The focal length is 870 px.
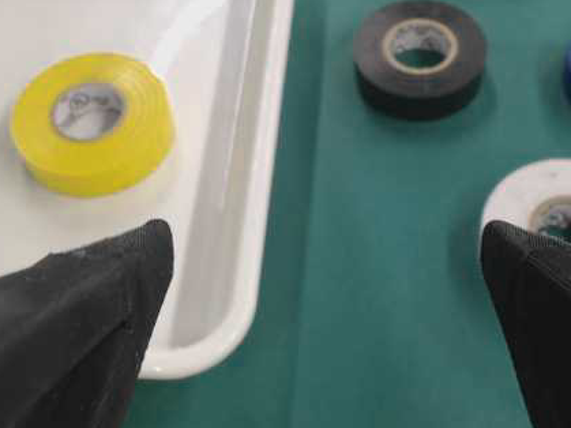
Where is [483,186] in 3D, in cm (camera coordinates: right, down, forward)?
(9.4, -1.3, 41.0)

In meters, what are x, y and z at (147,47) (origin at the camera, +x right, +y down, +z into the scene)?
(-0.074, -0.090, 0.472)

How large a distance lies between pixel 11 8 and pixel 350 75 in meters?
0.199

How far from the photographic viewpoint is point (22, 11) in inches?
19.42

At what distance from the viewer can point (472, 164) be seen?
1.368 feet

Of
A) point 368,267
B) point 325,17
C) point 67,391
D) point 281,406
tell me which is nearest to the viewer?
point 67,391

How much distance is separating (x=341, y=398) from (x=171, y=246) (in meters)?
0.212

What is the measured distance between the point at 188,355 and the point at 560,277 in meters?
0.223

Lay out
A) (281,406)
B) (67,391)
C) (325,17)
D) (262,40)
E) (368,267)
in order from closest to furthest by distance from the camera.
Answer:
(67,391) → (281,406) → (368,267) → (262,40) → (325,17)

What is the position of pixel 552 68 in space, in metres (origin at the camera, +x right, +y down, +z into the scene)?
(0.139, -0.075, 0.445)

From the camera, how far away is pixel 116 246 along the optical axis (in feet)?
0.470

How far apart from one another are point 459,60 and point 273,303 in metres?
0.154

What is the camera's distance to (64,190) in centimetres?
41.7

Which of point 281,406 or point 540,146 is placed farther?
point 540,146

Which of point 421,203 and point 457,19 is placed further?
point 457,19

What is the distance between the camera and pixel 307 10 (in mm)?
480

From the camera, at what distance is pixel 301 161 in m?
0.426

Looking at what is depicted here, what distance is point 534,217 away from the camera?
381 millimetres

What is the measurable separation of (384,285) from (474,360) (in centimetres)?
5.2

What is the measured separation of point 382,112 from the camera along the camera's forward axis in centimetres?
43.8

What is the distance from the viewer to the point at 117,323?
13.9 centimetres

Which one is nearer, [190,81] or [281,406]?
[281,406]

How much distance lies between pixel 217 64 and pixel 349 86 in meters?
0.072
